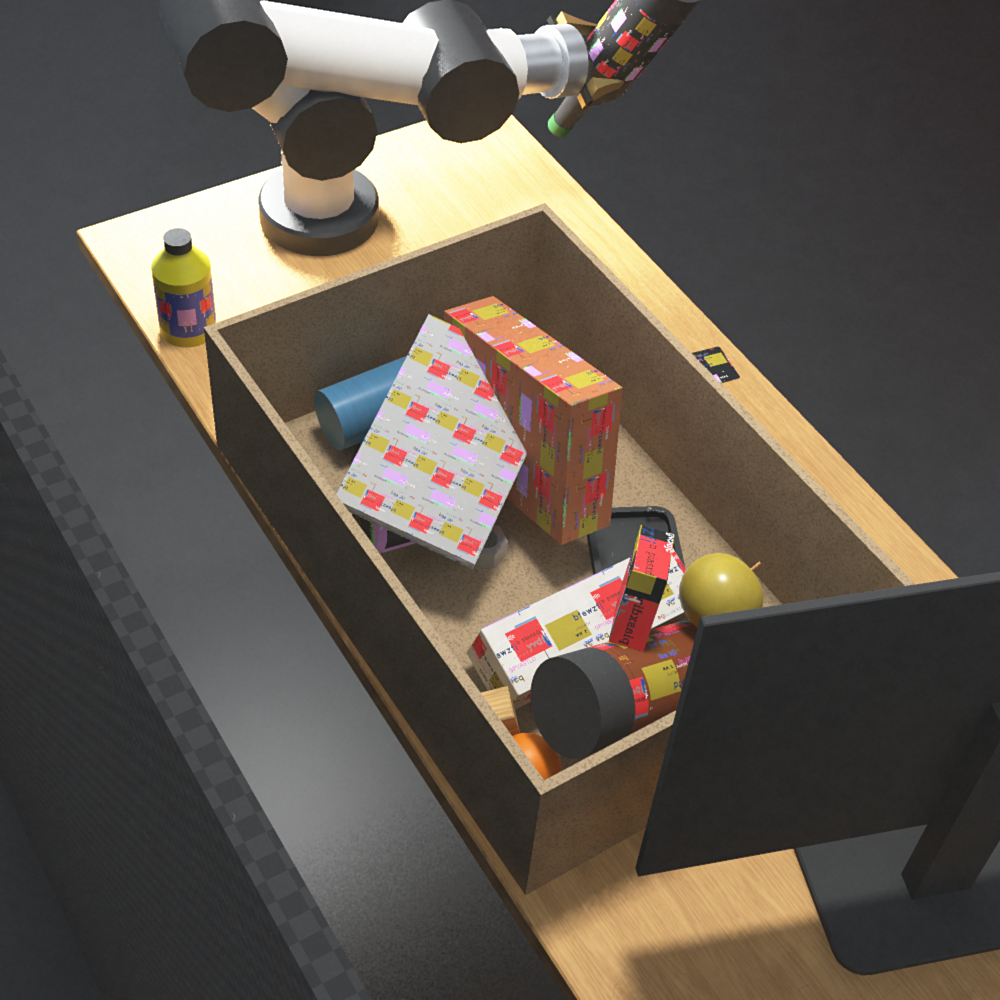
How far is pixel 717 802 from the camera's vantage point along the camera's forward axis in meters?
1.220

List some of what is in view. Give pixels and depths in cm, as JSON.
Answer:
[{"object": "box", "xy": [549, 418], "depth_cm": 149.0}]

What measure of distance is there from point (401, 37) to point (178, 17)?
0.780 ft

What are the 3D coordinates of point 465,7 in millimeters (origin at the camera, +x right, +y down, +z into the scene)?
(-39, -554, 1799)

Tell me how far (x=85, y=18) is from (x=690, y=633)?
9.404 ft

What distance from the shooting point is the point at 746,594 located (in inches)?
54.43

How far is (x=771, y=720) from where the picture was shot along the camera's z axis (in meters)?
1.141

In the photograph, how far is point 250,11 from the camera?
5.411 ft

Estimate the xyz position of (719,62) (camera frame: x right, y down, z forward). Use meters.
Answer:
(0.518, -1.032, 3.775)

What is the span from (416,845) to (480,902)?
0.433ft

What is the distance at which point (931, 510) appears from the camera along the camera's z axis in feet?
9.511

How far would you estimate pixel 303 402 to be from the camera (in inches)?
67.10

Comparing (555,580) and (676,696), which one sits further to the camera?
(555,580)

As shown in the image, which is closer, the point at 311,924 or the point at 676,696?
the point at 311,924

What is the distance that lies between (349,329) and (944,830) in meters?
0.775

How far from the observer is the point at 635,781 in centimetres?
133.5

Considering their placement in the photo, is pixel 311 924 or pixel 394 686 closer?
pixel 311 924

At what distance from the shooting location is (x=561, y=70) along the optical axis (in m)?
1.837
